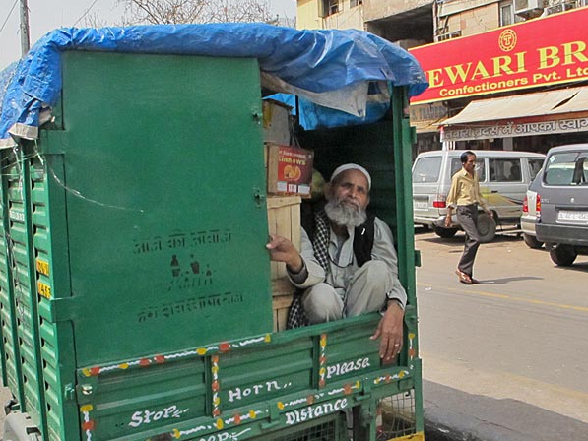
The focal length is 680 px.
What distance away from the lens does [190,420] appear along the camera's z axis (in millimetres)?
2646

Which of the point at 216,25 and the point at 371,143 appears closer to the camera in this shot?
the point at 216,25

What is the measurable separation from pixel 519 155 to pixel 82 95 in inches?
582

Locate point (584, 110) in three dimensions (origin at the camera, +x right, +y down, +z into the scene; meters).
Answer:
(6.58, -2.49, 15.17)

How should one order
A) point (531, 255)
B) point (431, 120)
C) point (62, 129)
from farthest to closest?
point (431, 120), point (531, 255), point (62, 129)

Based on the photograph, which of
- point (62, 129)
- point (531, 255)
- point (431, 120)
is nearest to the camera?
point (62, 129)

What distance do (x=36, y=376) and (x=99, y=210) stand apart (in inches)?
31.2

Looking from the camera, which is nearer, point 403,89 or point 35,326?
point 35,326

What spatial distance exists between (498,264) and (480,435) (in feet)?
27.0

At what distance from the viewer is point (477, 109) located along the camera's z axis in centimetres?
1893

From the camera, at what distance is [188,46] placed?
2580 millimetres

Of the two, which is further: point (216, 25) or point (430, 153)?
point (430, 153)

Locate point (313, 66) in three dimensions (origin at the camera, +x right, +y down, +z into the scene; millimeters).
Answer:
(84, -646, 2859)

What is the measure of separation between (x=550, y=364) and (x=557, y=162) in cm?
612

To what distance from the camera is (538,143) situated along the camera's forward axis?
20.2m

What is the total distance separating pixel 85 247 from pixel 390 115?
70.3 inches

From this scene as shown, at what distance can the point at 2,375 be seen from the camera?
3.81 meters

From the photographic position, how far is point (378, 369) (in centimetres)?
323

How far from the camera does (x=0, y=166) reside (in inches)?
124

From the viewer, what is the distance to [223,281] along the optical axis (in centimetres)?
275

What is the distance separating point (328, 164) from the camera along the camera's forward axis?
4.25 m

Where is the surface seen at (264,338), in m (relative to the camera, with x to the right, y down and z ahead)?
(-0.12, 0.49, 2.79)

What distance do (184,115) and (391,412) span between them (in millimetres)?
1864
